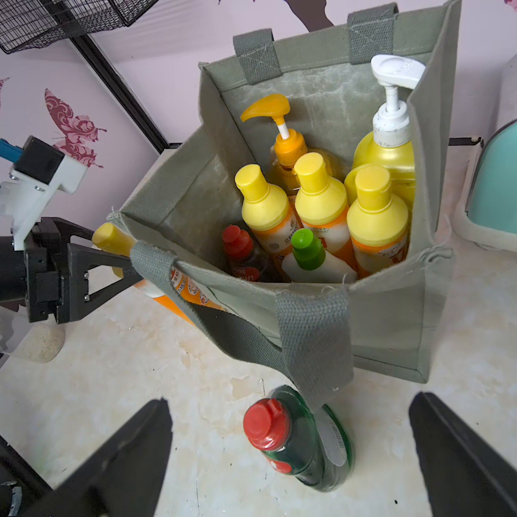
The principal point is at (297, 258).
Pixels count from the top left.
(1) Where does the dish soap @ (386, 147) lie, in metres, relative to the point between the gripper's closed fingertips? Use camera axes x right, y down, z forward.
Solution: (0.087, -0.138, 0.172)
